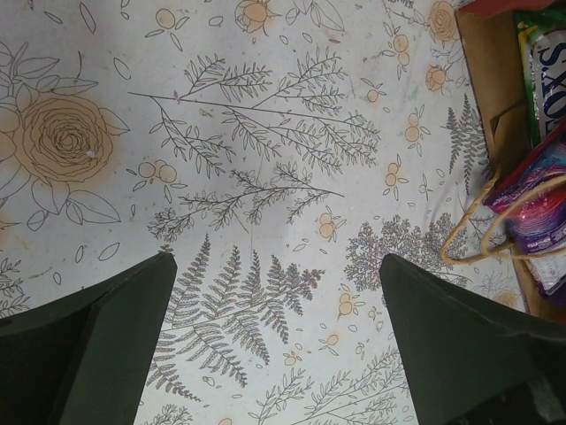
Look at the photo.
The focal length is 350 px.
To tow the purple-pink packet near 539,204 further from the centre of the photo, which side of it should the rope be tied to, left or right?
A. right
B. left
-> A
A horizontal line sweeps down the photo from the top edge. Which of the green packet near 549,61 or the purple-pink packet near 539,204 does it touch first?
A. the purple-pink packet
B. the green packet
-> B
